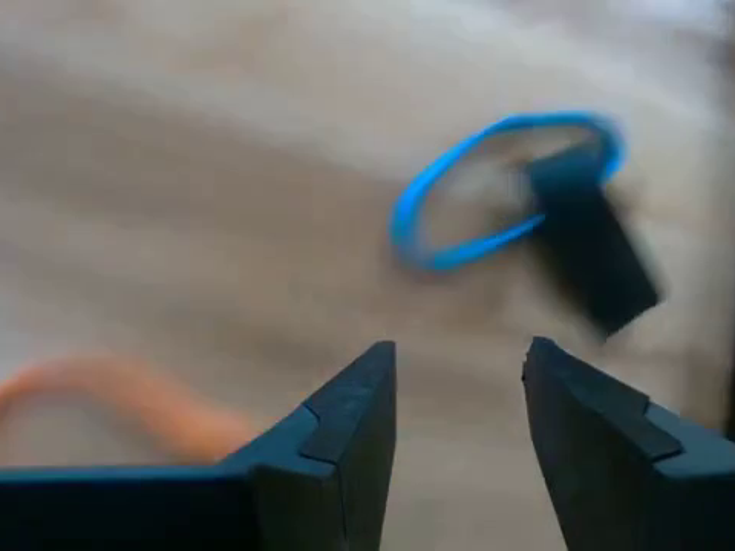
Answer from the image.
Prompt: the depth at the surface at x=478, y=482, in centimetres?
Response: 13.7 centimetres

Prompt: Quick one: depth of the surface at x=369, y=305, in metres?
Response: 0.135 metres

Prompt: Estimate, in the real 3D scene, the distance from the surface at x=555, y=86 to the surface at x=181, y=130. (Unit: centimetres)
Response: 11.0 centimetres

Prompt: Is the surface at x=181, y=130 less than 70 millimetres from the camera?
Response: No

